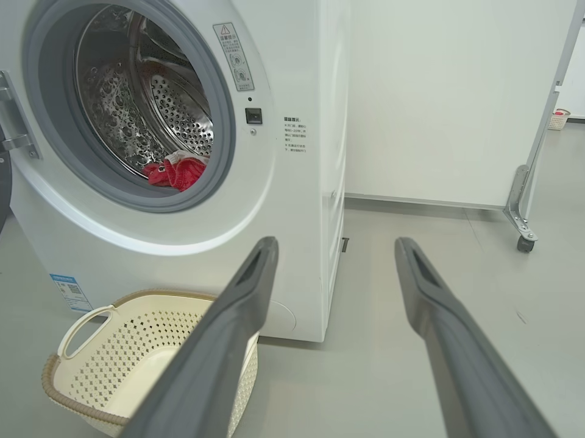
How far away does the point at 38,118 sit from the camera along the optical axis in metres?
0.506

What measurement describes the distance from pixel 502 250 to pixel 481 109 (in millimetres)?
443

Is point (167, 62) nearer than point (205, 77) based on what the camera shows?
No

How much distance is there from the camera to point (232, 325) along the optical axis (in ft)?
0.241

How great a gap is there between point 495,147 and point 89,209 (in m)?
1.084

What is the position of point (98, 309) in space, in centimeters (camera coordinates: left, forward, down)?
(33.8, 53.4, 15.9)

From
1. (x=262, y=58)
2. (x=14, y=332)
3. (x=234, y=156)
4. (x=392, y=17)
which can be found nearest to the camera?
(x=262, y=58)

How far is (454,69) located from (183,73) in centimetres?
74.5

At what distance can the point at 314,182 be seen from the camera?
42.8 cm

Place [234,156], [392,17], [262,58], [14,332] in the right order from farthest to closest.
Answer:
[392,17] > [14,332] > [234,156] > [262,58]

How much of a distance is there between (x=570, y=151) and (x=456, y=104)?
162.3cm

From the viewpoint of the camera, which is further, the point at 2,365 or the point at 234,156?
the point at 2,365

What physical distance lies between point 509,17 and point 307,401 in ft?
3.477

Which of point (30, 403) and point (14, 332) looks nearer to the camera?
point (30, 403)

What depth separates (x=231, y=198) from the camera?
491 mm

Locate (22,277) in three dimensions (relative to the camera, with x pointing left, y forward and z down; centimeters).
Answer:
(77.0, 88.6, 16.7)

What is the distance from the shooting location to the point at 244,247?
1.667ft

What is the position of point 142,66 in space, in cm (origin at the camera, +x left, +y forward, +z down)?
(38.1, 81.8, -39.0)

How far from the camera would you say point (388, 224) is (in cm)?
106.9

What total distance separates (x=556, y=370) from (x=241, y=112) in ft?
2.430

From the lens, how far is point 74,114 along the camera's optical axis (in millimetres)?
561

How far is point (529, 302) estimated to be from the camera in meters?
0.665

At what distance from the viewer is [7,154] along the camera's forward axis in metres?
0.499
